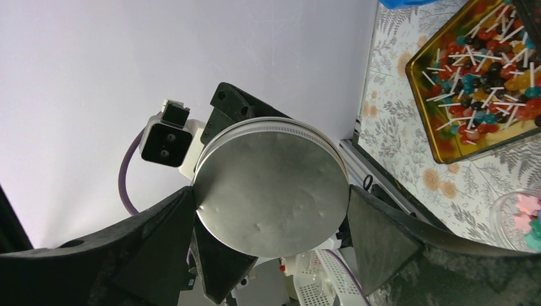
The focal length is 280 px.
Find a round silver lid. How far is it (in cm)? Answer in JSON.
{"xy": [271, 185], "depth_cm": 13.4}
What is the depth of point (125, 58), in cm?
60.8
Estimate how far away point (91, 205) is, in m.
0.777
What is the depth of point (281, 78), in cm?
70.2
